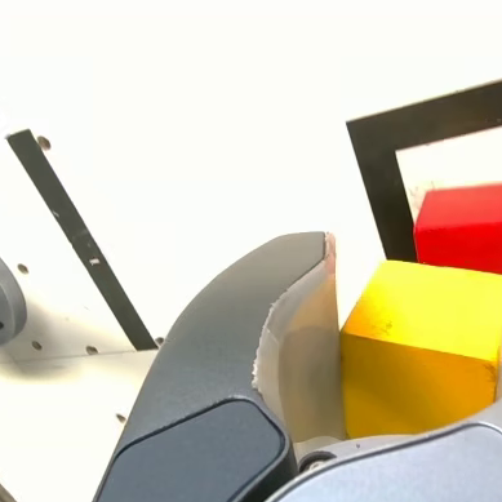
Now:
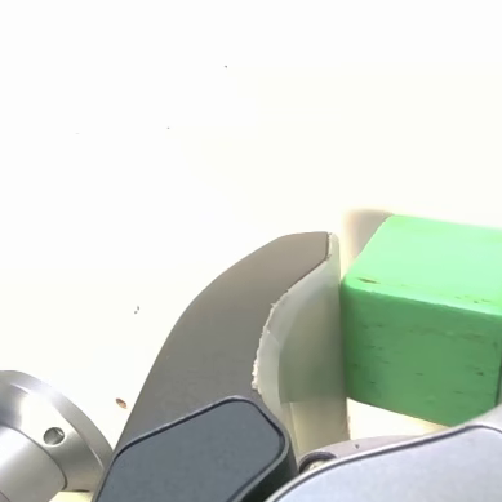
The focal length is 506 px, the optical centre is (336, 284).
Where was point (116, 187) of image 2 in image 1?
out of view
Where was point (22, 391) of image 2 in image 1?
out of view
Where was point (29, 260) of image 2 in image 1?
out of view
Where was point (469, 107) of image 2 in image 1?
out of view
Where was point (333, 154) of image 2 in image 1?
out of view
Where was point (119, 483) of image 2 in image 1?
on the gripper
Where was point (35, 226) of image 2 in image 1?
out of view
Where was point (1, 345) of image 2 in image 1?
out of view
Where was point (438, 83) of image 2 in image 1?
out of view
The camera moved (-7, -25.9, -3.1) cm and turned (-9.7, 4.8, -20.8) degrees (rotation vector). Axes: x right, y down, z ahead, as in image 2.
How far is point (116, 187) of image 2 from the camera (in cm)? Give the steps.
Match in image 1: out of view, so can't triangulate
Estimated depth ~ 19.5 cm
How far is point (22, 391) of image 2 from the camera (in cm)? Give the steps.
Match in image 1: out of view, so can't triangulate
Estimated depth ~ 31.1 cm
